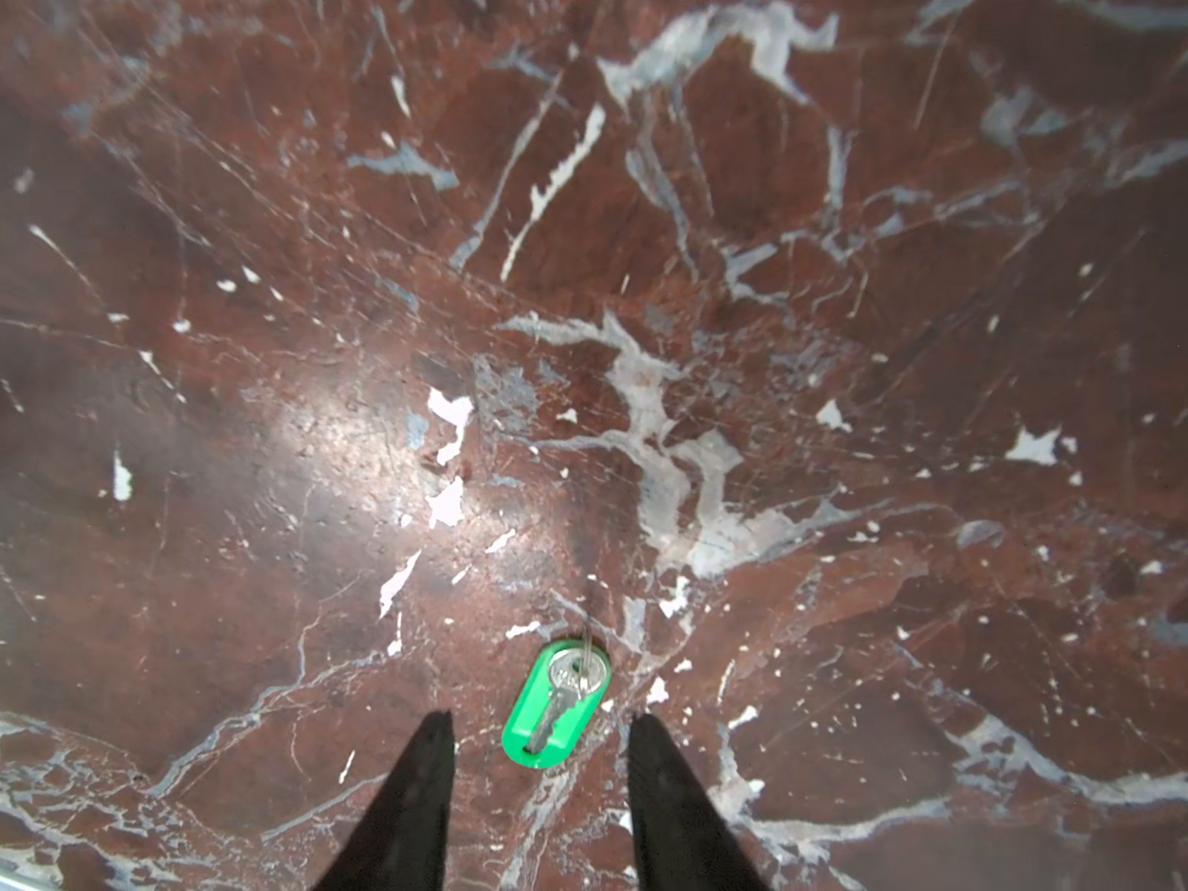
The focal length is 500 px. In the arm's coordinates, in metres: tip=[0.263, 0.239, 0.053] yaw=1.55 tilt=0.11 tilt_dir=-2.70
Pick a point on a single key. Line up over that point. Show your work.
Single key: pixel (557, 710)
Where the gripper would land: (536, 583)
Offset right in the picture ~ 0.007 m
Offset up in the picture ~ -0.041 m
Picture right, in the arm's axes = (cos(yaw), sin(yaw)) = (cos(1.55), sin(1.55)) = (0.021, 1.000)
Picture up, in the arm's axes = (-sin(yaw), cos(yaw)) = (-1.000, 0.021)
Move = offset right * picture right + offset up * picture up = 0.007 * (0.021, 1.000) + (-0.041) * (-1.000, 0.021) = (0.041, 0.006) m
New position = tip + move = (0.263, 0.239) + (0.041, 0.006) = (0.304, 0.245) m
Length of the move = sqrt(0.041**2 + 0.006**2) = 0.041 m
Lined up before the move (within 0.02 m)? 0.041 >= 0.02, so no
